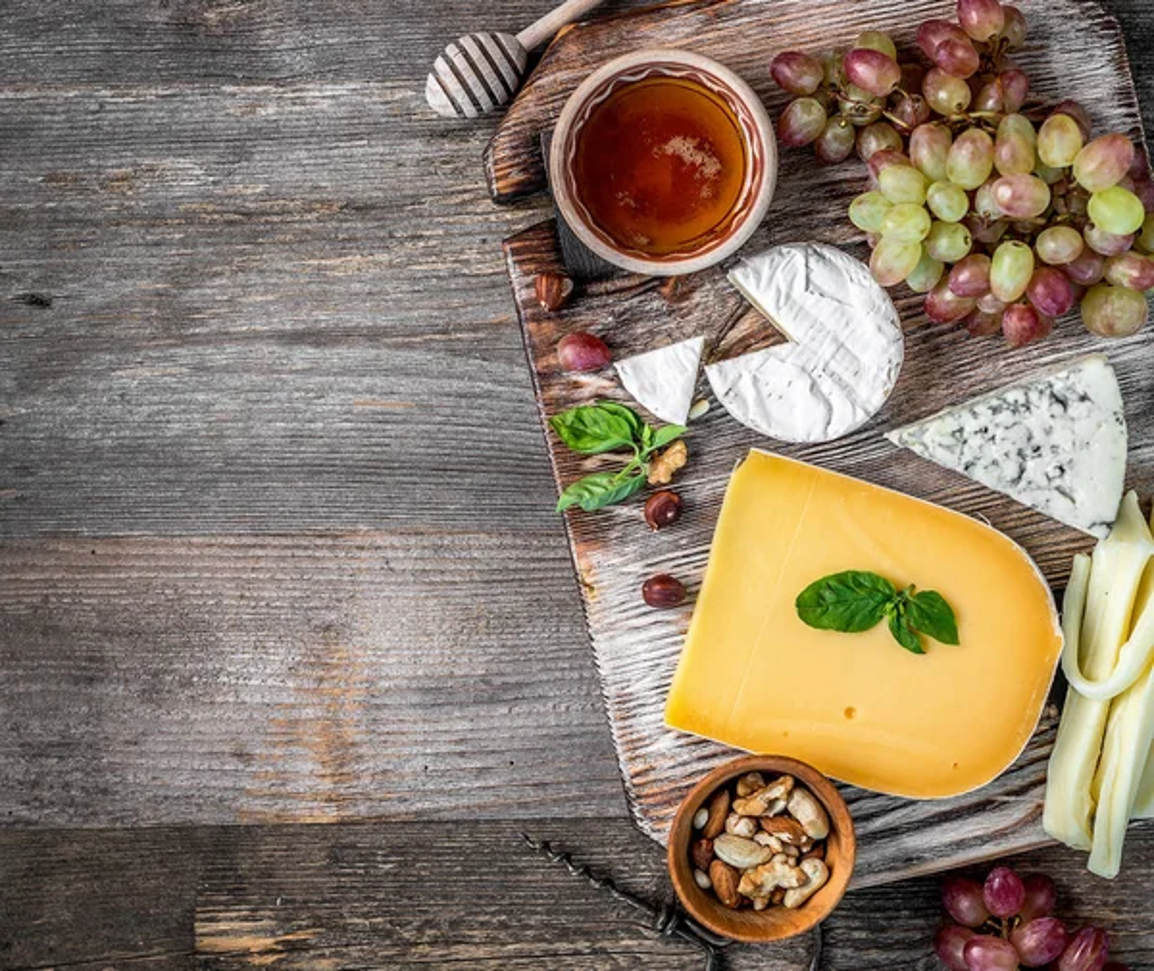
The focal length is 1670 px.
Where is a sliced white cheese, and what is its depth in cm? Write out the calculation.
Position in the image: (1039, 443)
Edges: (889, 433), (1126, 450)
Apparent span = sqrt((1126 - 889)^2 + (450 - 433)^2) = 238 px
Actual span: about 11.6 cm
Depth = focal length * actual span / apparent span = 1670 * 11.6 / 238 = 81.4 cm
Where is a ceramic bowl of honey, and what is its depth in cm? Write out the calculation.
Position in the image: (664, 162)
Edges: (551, 181), (776, 141)
Apparent span = sqrt((776 - 551)^2 + (181 - 141)^2) = 229 px
Actual span: about 11.1 cm
Depth = focal length * actual span / apparent span = 1670 * 11.1 / 229 = 80.9 cm
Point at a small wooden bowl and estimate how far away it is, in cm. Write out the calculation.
Position in the image: (770, 916)
Edges: (701, 923), (831, 783)
Apparent span = sqrt((831 - 701)^2 + (923 - 783)^2) = 191 px
Actual span: about 9.1 cm
Depth = focal length * actual span / apparent span = 1670 * 9.1 / 191 = 79.6 cm
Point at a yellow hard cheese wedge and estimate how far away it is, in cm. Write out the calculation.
Position in the image: (862, 672)
Edges: (704, 583), (1043, 702)
Apparent span = sqrt((1043 - 704)^2 + (702 - 583)^2) = 359 px
Actual span: about 17.5 cm
Depth = focal length * actual span / apparent span = 1670 * 17.5 / 359 = 81.4 cm
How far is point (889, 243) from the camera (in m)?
0.79
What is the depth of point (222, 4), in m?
0.90
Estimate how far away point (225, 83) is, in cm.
89.6
